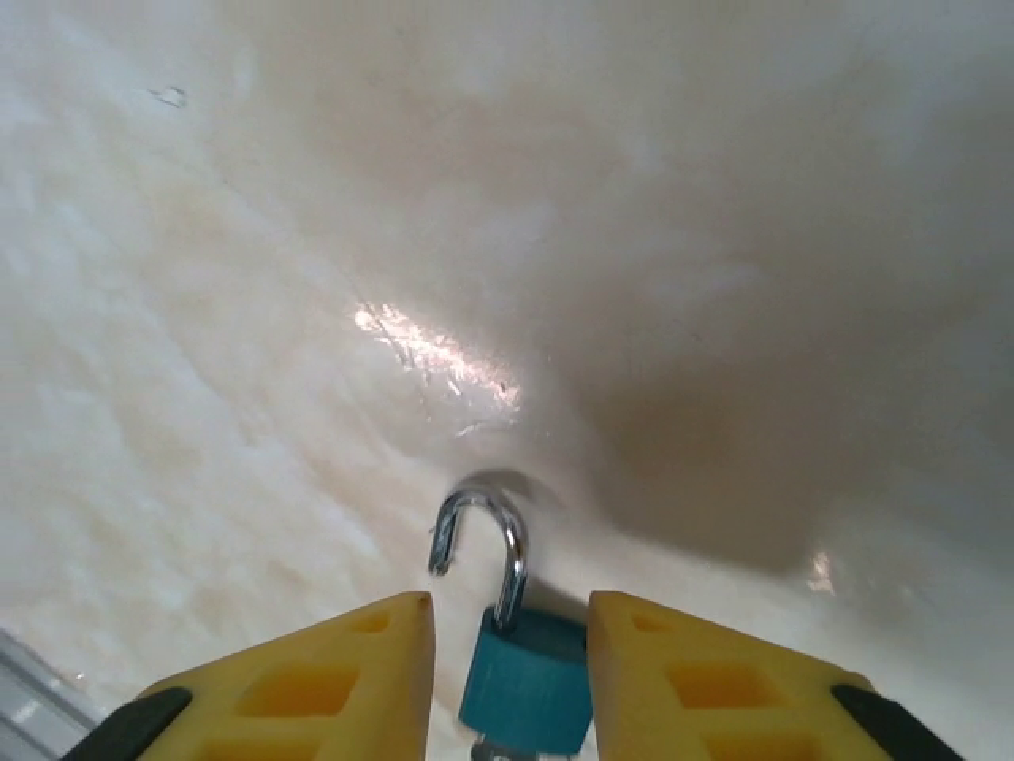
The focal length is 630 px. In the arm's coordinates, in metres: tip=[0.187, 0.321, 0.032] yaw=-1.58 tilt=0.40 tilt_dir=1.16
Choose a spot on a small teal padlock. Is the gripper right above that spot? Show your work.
Small teal padlock: at (526, 701)
Where the gripper would land: (554, 548)
Gap right in the image ≈ -0.002 m
Gap up in the image ≈ -0.025 m
Image right, in the arm's axes = (cos(yaw), sin(yaw)) = (cos(-1.58), sin(-1.58)) = (-0.009, -1.000)
Image up, in the arm's axes = (-sin(yaw), cos(yaw)) = (1.000, -0.009)
Move = gap right * image right + gap up * image up = -0.002 * (-0.009, -1.000) + (-0.025) * (1.000, -0.009) = (-0.025, 0.002) m
Goal = tip + move = (0.187, 0.321) + (-0.025, 0.002) = (0.162, 0.323) m
Distance to move = sqrt((-0.025)^2 + 0.002^2) = 0.025 m
Lined up (within 0.02 m)? 0.025 >= 0.02, so no
